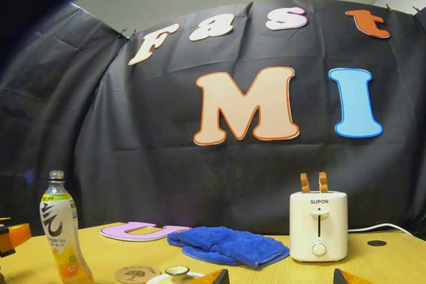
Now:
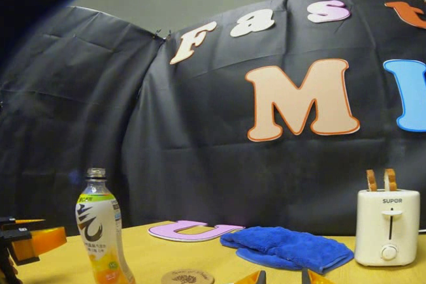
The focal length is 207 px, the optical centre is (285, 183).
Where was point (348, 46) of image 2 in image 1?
[298, 54]
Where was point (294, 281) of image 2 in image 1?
[232, 275]
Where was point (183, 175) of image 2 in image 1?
[132, 177]
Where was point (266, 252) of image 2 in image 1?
[209, 250]
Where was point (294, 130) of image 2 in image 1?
[237, 135]
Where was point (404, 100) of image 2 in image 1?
[344, 107]
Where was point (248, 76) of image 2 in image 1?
[198, 81]
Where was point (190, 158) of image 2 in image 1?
[139, 160]
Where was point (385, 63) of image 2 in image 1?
[331, 72]
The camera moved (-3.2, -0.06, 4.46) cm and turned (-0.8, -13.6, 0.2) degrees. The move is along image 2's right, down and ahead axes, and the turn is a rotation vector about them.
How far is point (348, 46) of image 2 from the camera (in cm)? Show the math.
In image 1: (298, 54)
Lens distortion: too large to triangulate
Depth ≈ 60.1 cm
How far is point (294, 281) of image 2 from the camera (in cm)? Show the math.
In image 1: (232, 275)
Lens distortion: too large to triangulate
Depth ≈ 34.4 cm
